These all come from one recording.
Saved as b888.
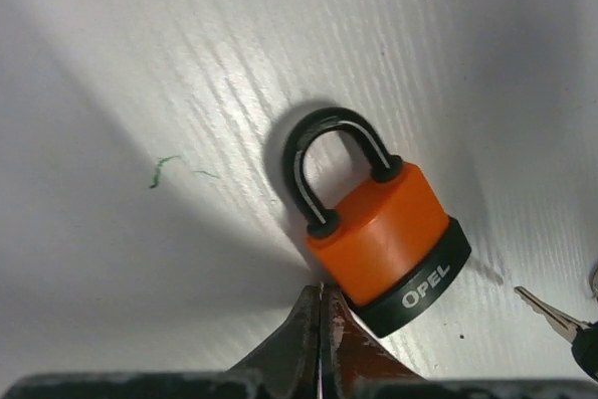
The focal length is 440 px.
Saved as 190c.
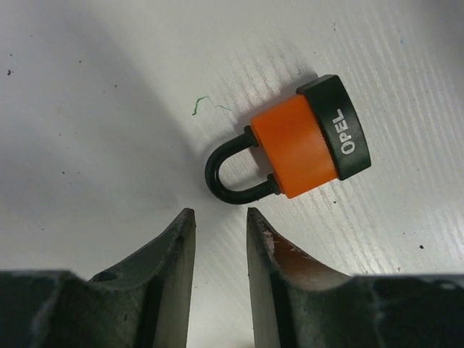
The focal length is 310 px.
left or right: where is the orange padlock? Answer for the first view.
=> Right
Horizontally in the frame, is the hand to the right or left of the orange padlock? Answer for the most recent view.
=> Left
